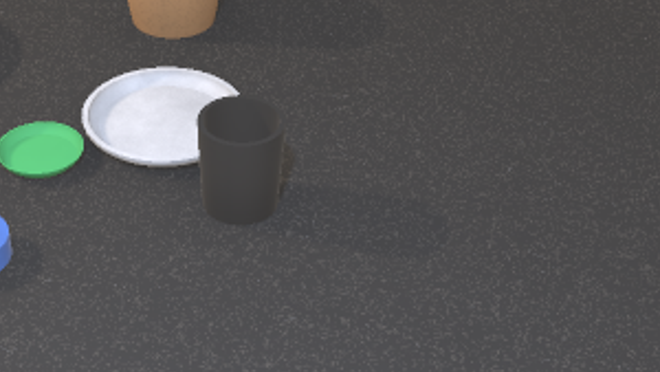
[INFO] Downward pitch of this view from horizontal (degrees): 38
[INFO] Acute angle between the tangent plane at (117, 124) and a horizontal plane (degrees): 0
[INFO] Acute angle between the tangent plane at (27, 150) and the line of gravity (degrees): 89
